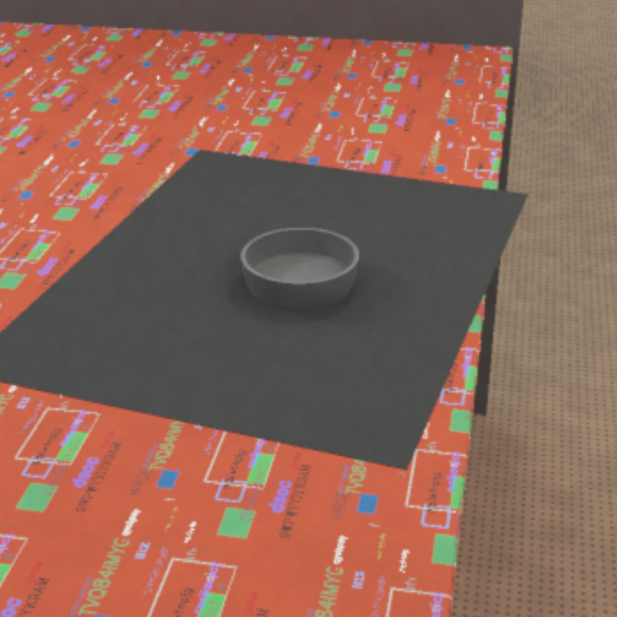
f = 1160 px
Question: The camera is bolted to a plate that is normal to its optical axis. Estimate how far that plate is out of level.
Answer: 59 degrees

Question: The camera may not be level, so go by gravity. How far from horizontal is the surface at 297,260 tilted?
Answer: 2 degrees

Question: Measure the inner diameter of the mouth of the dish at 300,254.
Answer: 11 cm

